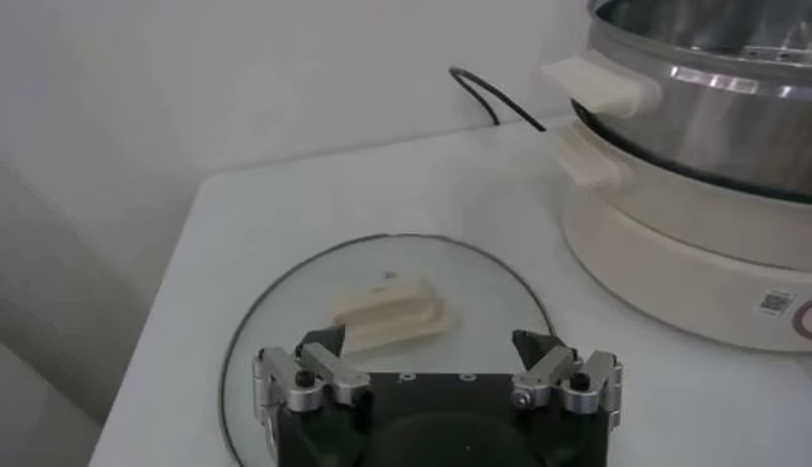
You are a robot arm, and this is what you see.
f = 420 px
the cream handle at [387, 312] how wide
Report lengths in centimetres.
Somewhere near 5.0 cm.
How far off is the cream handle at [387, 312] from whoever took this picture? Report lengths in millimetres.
The depth is 324 mm.
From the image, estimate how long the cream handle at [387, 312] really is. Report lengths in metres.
I'd say 0.092 m.
